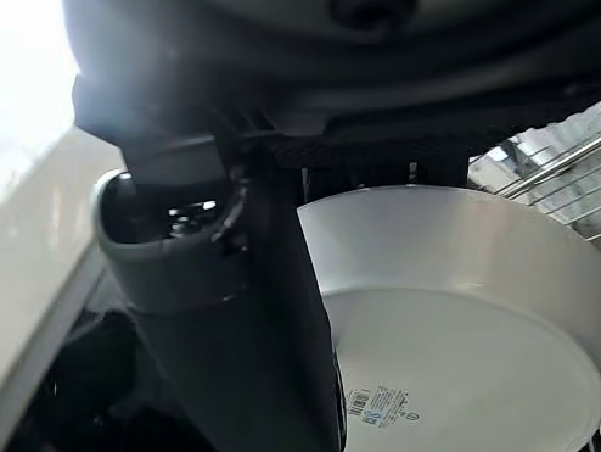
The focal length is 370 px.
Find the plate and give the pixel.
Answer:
(476, 340)

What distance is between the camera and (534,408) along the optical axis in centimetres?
14.1

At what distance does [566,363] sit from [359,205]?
3.75 inches

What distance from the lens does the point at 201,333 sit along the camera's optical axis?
62 mm

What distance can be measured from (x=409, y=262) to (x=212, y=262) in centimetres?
7.7

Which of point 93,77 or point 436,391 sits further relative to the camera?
point 436,391

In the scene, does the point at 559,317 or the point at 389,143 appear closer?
the point at 389,143

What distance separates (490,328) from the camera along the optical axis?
119mm

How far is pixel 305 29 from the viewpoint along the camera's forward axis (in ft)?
0.151

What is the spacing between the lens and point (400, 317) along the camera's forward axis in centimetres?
12.3

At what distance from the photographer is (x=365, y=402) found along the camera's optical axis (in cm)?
16.4

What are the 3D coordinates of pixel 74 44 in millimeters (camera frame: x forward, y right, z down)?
(49, -27, -22)

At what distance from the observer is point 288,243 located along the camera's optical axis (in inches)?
2.64

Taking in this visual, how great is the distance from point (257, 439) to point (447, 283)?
0.071 metres

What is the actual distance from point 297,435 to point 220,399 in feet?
0.070

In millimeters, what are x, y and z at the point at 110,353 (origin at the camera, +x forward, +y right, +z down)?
(204, -102, 70)

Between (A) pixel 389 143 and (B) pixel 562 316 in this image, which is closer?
(A) pixel 389 143

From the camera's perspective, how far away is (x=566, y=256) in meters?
0.128
